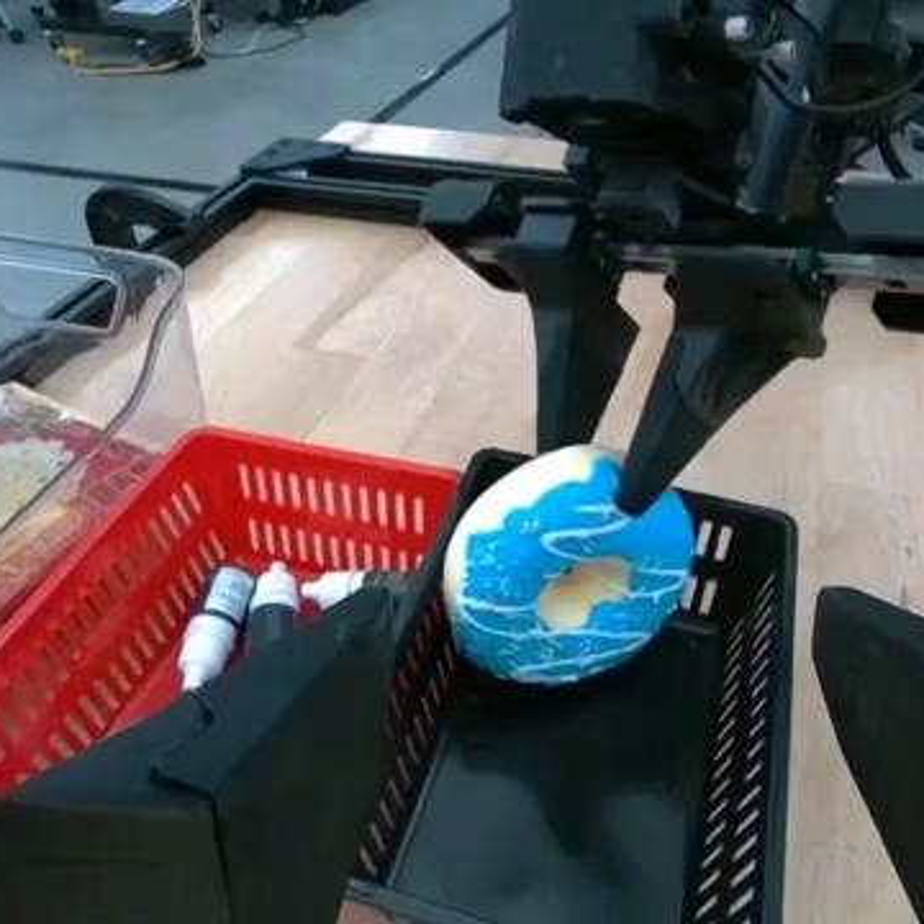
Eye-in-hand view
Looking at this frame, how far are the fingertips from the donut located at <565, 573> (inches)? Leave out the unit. 5.7
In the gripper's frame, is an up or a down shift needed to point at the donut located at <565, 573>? down
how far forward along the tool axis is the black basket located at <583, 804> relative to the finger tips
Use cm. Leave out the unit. 10.7
